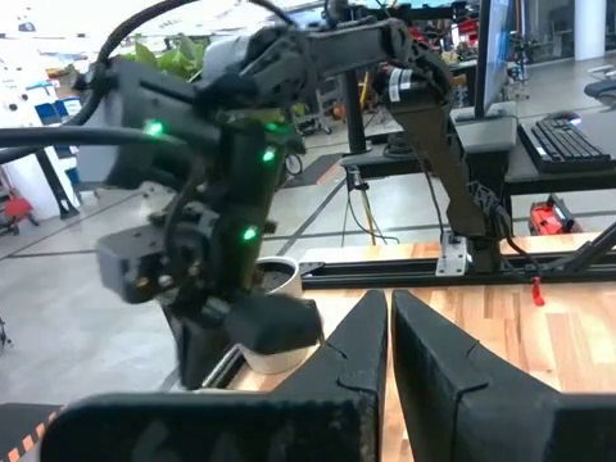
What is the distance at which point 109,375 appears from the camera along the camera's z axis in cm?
234.7

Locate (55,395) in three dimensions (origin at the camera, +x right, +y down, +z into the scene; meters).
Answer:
(-1.307, 0.862, 2.286)

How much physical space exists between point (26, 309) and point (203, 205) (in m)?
3.857

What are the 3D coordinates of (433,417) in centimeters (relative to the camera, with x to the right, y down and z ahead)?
(2.1, 3.1, 6.6)

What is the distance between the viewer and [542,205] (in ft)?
6.355

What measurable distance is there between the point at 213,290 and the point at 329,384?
0.255m

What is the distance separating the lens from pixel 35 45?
542.8 cm

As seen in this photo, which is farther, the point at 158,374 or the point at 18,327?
the point at 18,327

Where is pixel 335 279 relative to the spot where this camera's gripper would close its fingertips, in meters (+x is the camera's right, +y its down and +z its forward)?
(0.034, 0.073, 0.701)

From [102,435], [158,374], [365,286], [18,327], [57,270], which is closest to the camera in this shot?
[102,435]

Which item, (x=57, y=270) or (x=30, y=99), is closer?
(x=57, y=270)

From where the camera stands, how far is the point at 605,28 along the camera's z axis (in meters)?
4.763

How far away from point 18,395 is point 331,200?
2762 mm

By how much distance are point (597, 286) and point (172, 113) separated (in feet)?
2.149

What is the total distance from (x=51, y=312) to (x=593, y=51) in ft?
20.943

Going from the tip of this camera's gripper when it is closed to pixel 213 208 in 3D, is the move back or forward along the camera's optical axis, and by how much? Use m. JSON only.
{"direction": "forward", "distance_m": 0.189}

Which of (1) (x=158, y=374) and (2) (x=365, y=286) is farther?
(1) (x=158, y=374)

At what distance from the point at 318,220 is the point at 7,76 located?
4.385m

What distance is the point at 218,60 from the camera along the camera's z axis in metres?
0.313

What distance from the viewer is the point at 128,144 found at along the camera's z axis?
238 mm

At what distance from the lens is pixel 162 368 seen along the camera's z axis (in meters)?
2.270

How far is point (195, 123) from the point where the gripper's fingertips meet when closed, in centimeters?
20.3

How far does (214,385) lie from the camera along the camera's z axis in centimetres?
60.0

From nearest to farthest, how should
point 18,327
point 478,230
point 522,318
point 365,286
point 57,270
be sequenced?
point 522,318 → point 478,230 → point 365,286 → point 18,327 → point 57,270

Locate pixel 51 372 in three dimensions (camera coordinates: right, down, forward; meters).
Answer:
(-1.456, 0.813, 2.512)

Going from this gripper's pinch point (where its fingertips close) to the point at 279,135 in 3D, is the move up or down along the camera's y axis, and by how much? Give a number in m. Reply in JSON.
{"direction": "up", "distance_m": 0.090}

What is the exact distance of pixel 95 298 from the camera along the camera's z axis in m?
3.349
